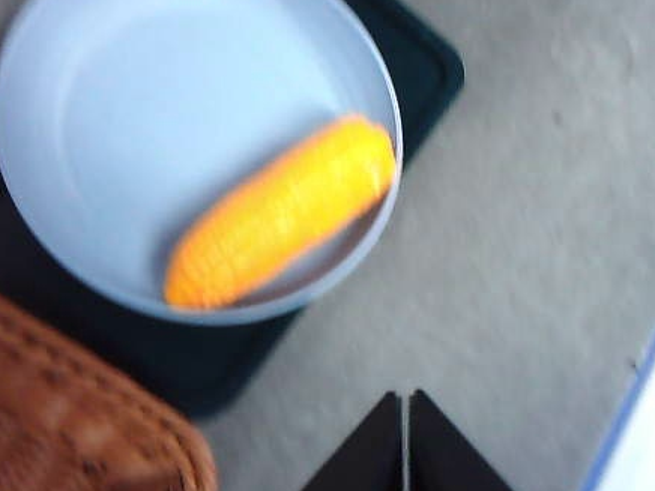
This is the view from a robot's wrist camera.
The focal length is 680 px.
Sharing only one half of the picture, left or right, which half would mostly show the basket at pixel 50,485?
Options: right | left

left

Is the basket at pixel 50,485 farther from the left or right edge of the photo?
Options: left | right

right

